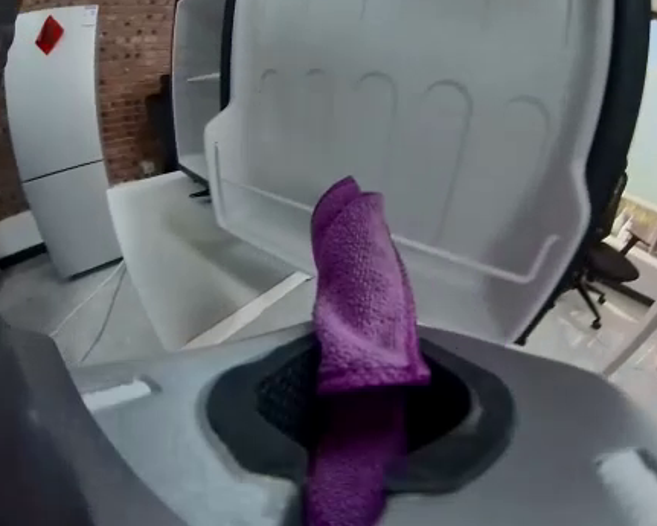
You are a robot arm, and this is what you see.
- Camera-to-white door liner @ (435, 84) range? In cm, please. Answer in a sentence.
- It's 12.0cm away.
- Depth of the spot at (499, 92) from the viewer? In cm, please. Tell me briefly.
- Around 10.0cm.
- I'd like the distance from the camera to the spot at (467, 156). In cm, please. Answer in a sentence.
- It's 13.4cm away.
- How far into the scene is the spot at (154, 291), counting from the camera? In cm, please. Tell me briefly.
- Somewhere near 28.4cm.
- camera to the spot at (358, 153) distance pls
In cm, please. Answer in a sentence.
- That's 17.8cm.
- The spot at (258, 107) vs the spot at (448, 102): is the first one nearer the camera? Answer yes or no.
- no
